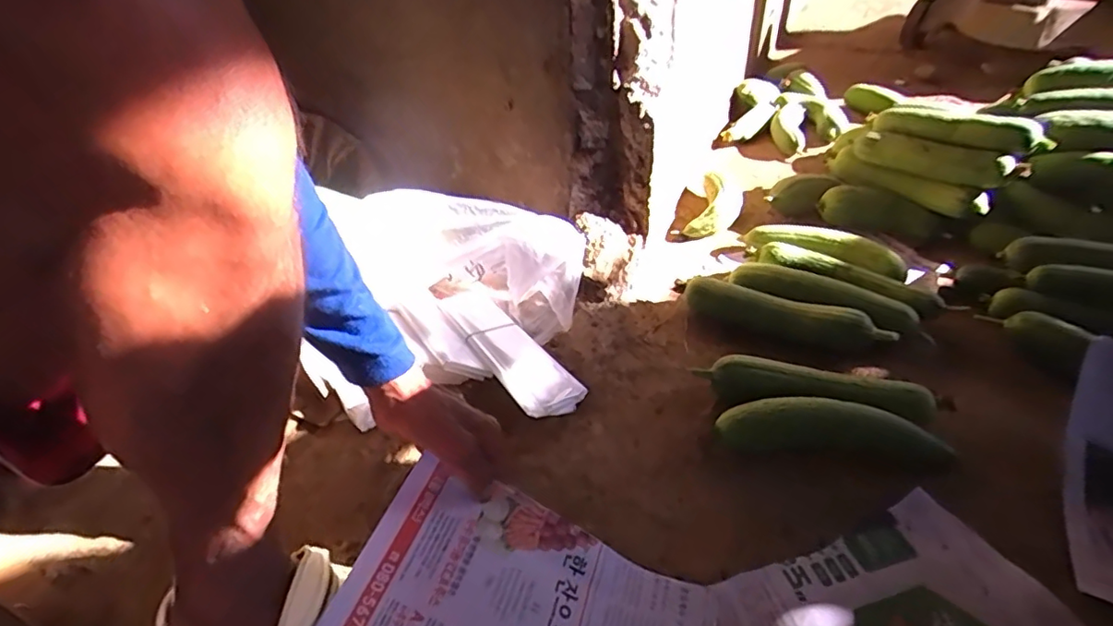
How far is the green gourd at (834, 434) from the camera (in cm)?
55.5
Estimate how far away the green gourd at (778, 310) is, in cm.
69.1
